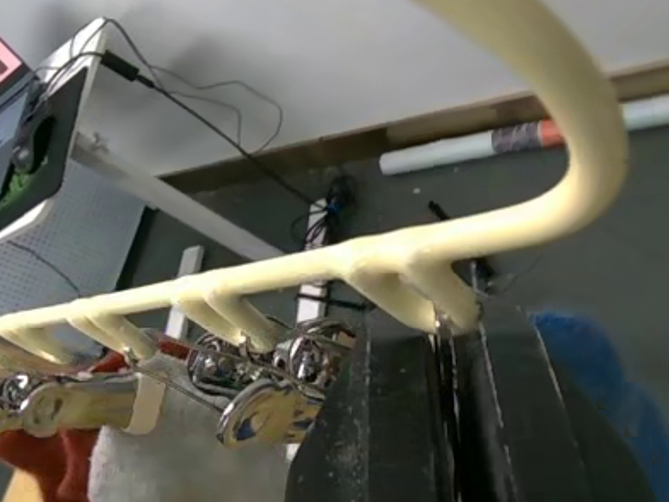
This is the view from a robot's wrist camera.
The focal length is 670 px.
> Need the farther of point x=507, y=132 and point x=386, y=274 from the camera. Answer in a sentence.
Point x=507, y=132 is deeper.
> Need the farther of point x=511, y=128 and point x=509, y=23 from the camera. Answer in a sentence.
Point x=511, y=128 is deeper.
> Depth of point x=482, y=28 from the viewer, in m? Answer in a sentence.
Point x=482, y=28 sits about 0.061 meters away.
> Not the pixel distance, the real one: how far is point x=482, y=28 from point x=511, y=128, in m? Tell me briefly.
Somewhere around 1.239 meters.
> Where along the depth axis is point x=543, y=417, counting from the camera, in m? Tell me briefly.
Around 0.066 meters.
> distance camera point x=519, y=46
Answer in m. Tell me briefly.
Around 0.062 meters.
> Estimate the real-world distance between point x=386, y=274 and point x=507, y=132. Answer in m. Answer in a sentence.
I get 1.222 meters.
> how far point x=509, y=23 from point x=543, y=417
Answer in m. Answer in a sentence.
That's roughly 0.038 meters.
